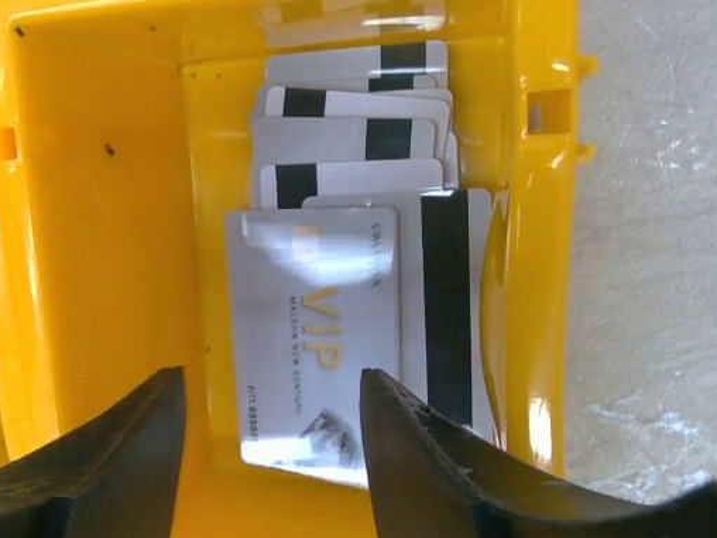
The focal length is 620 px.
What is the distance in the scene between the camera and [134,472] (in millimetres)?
88

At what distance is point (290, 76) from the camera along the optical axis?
0.171m

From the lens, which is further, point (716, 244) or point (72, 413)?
point (716, 244)

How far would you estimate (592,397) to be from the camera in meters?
0.189

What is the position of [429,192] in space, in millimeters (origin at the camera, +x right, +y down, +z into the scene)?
(18, -20, 165)

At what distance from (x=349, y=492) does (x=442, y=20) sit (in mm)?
142

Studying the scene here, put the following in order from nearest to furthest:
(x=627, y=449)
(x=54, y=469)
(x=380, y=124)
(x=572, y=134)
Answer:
1. (x=54, y=469)
2. (x=572, y=134)
3. (x=380, y=124)
4. (x=627, y=449)

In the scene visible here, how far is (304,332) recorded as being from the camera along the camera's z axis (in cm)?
18.5

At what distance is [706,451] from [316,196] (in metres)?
0.131

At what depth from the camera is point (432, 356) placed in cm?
17.5

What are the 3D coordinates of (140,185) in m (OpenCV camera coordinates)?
(-0.061, -0.023, 0.165)

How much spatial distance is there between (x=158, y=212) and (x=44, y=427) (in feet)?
0.221

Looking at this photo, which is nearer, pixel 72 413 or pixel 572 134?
pixel 572 134

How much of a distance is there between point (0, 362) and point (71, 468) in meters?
0.076

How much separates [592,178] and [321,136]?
76mm

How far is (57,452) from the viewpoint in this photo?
0.083m

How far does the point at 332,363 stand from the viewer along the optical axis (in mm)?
184

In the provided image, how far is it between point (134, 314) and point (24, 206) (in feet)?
0.151

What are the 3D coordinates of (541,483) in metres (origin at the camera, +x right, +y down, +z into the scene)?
(0.023, 0.027, 0.080)

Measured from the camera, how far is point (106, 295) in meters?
0.151

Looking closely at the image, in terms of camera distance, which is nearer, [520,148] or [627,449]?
[520,148]

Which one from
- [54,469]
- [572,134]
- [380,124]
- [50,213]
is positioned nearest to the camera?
[54,469]

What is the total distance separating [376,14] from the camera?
144 millimetres
